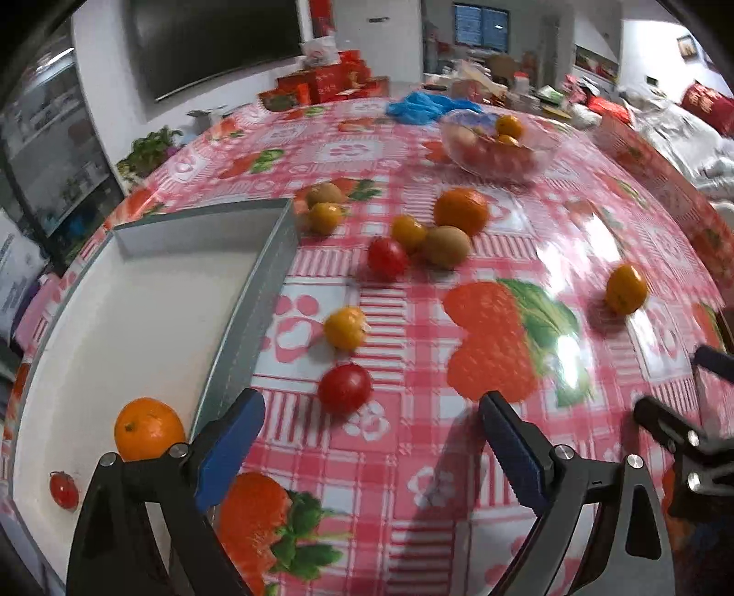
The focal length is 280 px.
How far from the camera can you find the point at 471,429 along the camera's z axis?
11.2cm

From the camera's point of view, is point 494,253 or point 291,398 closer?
point 291,398

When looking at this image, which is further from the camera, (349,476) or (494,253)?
(494,253)

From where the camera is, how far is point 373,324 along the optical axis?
148 millimetres

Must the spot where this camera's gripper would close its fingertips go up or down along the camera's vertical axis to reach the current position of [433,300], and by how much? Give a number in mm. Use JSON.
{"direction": "up", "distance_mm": 42}

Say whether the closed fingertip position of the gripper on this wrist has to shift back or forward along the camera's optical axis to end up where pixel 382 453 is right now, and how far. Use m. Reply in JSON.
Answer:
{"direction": "back", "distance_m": 0.021}

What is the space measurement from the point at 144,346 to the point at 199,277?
65 mm

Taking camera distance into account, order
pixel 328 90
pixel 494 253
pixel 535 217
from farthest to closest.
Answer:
1. pixel 328 90
2. pixel 535 217
3. pixel 494 253

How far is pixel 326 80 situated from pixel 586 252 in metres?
2.36

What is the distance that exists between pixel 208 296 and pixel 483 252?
0.610 feet

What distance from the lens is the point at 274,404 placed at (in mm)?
125

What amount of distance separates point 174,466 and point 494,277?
0.18m

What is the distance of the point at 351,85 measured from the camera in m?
2.06

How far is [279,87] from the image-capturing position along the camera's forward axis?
5.048 ft

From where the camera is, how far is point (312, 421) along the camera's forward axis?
0.12m

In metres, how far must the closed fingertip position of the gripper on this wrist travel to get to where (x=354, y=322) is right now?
0.03

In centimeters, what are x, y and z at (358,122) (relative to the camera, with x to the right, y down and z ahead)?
(-1.8, -30.3, 37.6)

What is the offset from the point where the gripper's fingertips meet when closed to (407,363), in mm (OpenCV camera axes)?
(18, -11, 3)

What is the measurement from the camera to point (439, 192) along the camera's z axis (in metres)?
0.23

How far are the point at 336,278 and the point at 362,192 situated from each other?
104mm

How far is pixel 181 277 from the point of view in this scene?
0.592 feet

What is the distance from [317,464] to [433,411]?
0.06 m

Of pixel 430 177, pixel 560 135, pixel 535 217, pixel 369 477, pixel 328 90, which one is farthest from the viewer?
pixel 328 90

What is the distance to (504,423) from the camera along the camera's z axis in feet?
0.29

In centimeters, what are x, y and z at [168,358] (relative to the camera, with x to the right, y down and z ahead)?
(-12.2, 2.7, 13.9)

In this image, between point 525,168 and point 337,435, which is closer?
point 337,435

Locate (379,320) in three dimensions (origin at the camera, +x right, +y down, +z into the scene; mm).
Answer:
(5, 4, 150)
